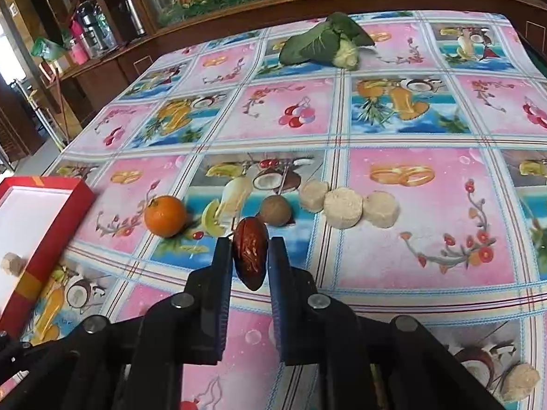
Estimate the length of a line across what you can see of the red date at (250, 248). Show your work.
Physical size ~ 3.3 cm
Edge pixels: (250, 216), (250, 290)
Apparent size = 290 - 216 = 74 px
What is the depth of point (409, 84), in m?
0.293
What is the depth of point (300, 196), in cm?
20.5
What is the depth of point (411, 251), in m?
0.157
